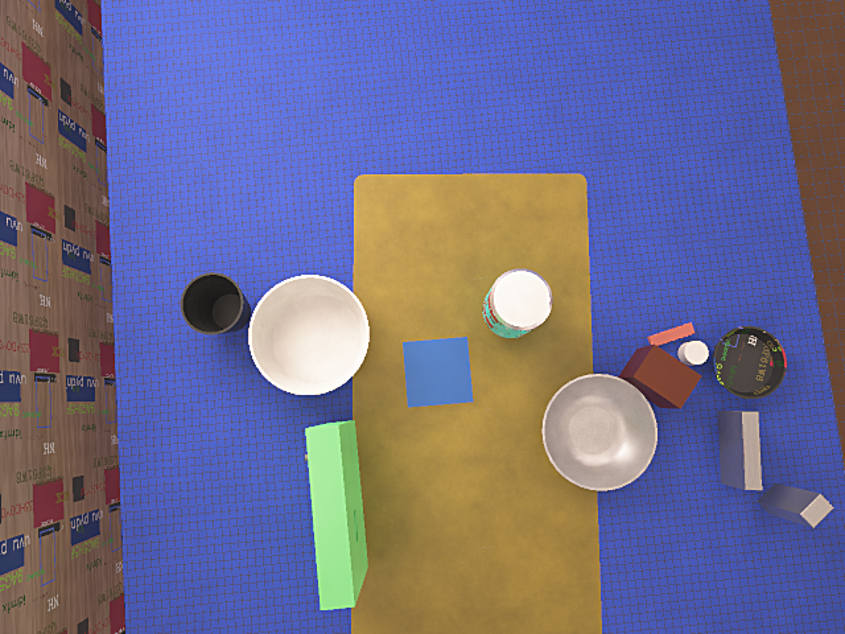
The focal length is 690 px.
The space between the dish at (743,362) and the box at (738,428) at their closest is 1.7 centimetres.
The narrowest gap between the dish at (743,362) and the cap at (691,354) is 0.7 centimetres.
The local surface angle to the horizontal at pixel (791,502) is 90 deg.
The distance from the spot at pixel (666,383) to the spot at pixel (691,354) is 7.9 centimetres.
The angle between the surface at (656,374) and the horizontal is 0 deg.
